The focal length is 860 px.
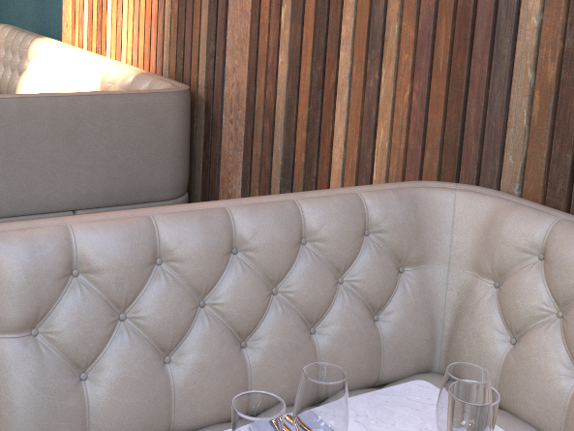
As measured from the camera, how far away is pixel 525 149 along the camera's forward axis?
9.52 feet

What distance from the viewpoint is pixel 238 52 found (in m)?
4.41

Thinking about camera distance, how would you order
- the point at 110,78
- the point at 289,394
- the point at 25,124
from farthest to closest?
the point at 110,78 > the point at 25,124 > the point at 289,394

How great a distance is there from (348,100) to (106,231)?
1.67 meters

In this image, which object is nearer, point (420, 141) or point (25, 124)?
point (420, 141)

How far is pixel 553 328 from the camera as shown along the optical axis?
2553 millimetres

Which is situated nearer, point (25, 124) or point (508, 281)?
point (508, 281)

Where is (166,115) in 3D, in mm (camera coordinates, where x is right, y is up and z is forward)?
(-640, 529, 4514)

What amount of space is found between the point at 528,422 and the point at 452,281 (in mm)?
485

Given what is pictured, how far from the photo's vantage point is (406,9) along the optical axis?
10.8ft

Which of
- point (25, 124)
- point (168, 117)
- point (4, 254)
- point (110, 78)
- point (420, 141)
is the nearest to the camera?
point (4, 254)

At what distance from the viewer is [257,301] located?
8.15ft

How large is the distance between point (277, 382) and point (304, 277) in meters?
0.31

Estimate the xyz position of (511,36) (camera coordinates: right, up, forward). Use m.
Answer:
(0.75, 0.60, 2.87)

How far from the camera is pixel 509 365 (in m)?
2.64

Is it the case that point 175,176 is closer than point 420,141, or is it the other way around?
point 420,141

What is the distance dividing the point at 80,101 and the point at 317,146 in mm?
1252

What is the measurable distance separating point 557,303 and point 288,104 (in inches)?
71.8

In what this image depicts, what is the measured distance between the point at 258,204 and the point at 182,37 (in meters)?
2.62

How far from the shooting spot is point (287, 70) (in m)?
4.02

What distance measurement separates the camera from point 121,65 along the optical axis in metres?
5.38

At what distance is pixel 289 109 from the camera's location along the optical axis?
4.04 meters

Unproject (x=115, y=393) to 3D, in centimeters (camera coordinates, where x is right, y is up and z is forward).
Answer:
(-44, -46, 226)
